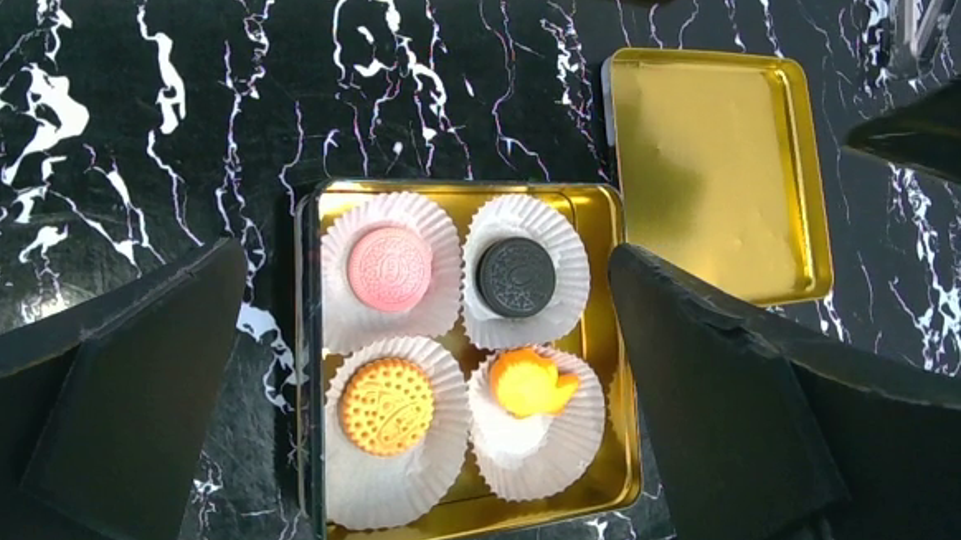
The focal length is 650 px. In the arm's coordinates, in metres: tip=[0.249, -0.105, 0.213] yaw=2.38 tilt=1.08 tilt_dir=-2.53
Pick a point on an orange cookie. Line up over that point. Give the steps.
Orange cookie: at (387, 403)
Where the gripper would land: (317, 270)
Error right in the image: about 0.046 m
Error up in the image: about -0.064 m
Image right, in the arm's axes = (cos(yaw), sin(yaw)) = (cos(2.38), sin(2.38)) = (-0.724, 0.690)
Image up, in the arm's axes = (-sin(yaw), cos(yaw)) = (-0.690, -0.724)
Move = error right * image right + error up * image up = 0.046 * (-0.724, 0.690) + (-0.064) * (-0.690, -0.724) = (0.011, 0.078) m
Target = tip + move = (0.249, -0.105) + (0.011, 0.078) = (0.260, -0.027) m
Distance to move = sqrt(0.011^2 + 0.078^2) = 0.079 m
Lined up before moving (within 0.02 m)? 0.079 >= 0.02, so no
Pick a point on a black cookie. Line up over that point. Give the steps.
Black cookie: at (516, 268)
Where the gripper would land: (317, 270)
Error right in the image: about 0.121 m
Error up in the image: about 0.005 m
Image right, in the arm's axes = (cos(yaw), sin(yaw)) = (cos(2.38), sin(2.38)) = (-0.724, 0.690)
Image up, in the arm's axes = (-sin(yaw), cos(yaw)) = (-0.690, -0.724)
Move = error right * image right + error up * image up = 0.121 * (-0.724, 0.690) + 0.005 * (-0.690, -0.724) = (-0.091, 0.080) m
Target = tip + move = (0.249, -0.105) + (-0.091, 0.080) = (0.158, -0.025) m
Distance to move = sqrt((-0.091)^2 + 0.080^2) = 0.121 m
Lined up before moving (within 0.02 m)? 0.121 >= 0.02, so no
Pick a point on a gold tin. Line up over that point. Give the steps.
Gold tin: at (468, 514)
Where the gripper would land: (317, 270)
Error right in the image: about 0.090 m
Error up in the image: about -0.120 m
Image right, in the arm's axes = (cos(yaw), sin(yaw)) = (cos(2.38), sin(2.38)) = (-0.724, 0.690)
Image up, in the arm's axes = (-sin(yaw), cos(yaw)) = (-0.690, -0.724)
Move = error right * image right + error up * image up = 0.090 * (-0.724, 0.690) + (-0.120) * (-0.690, -0.724) = (0.018, 0.149) m
Target = tip + move = (0.249, -0.105) + (0.018, 0.149) = (0.267, 0.044) m
Distance to move = sqrt(0.018^2 + 0.149^2) = 0.150 m
Lined up before moving (within 0.02 m)? 0.150 >= 0.02, so no
